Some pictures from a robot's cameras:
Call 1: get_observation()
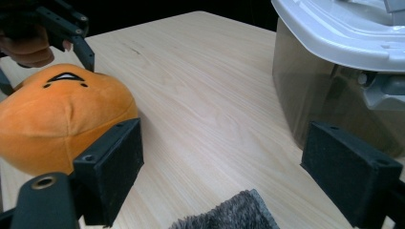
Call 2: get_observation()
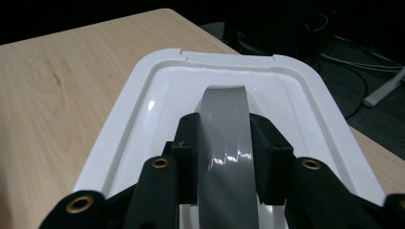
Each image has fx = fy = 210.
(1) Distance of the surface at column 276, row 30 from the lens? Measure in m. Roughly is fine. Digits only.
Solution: 1.54
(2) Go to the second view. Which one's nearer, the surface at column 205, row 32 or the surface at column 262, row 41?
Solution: surface at column 205, row 32
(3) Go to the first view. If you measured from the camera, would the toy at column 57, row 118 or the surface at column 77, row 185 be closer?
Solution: surface at column 77, row 185
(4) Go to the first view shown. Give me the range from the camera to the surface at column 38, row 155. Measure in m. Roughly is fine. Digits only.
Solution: 0.16
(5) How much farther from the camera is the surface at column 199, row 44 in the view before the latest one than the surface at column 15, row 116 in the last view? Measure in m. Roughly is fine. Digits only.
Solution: 0.19
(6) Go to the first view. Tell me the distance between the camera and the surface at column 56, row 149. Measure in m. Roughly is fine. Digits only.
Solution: 0.16
